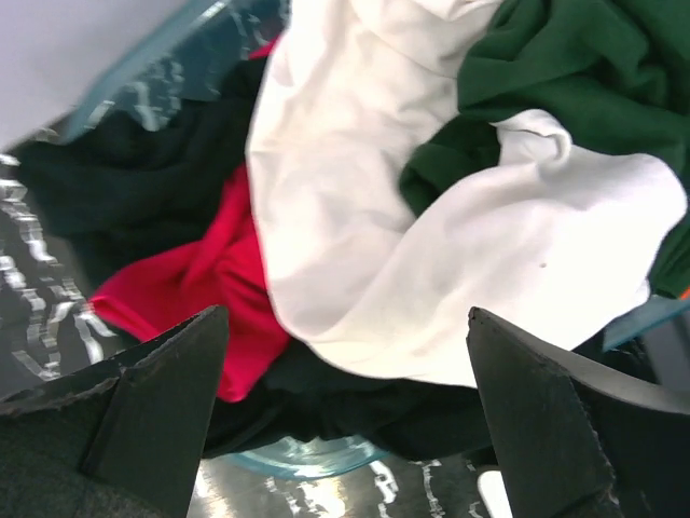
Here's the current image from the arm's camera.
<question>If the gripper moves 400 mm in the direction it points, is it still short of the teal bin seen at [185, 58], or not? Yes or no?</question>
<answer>no</answer>
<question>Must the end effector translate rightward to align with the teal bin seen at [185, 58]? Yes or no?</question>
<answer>no</answer>
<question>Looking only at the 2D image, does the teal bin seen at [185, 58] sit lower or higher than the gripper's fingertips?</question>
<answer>higher</answer>
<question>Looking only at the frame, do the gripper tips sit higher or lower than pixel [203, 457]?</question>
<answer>higher</answer>
